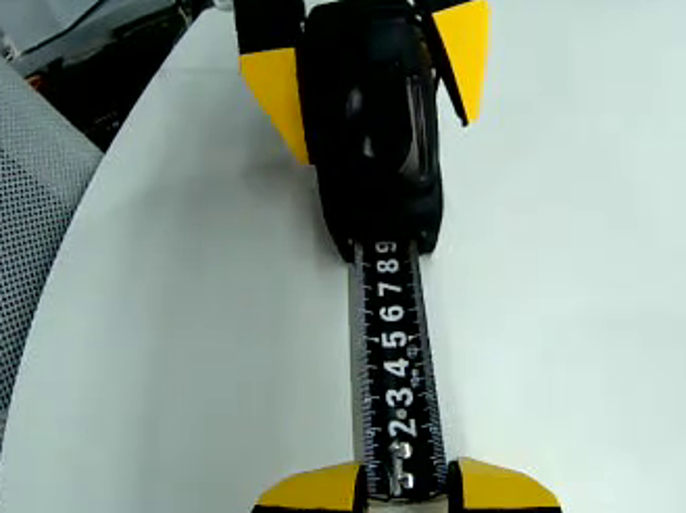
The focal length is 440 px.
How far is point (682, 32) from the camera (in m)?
0.304
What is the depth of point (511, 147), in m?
0.209
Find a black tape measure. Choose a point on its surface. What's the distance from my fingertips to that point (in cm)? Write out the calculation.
Where the fingertips would meet: at (424, 446), depth: about 12.5 cm
Black tape measure: at (401, 449), depth: about 11.4 cm
Ahead = object depth - fingertip depth = 11.4 - 12.5 = -1.1 cm
Right of the fingertips: about -0.7 cm
Down from the fingertips: about -0.5 cm
Straight-line distance = sqrt(ahead^2 + right^2 + down^2) = sqrt((-1.1)^2 + (-0.7)^2 + (-0.5)^2) = 1.4 cm
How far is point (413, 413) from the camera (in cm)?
12.1
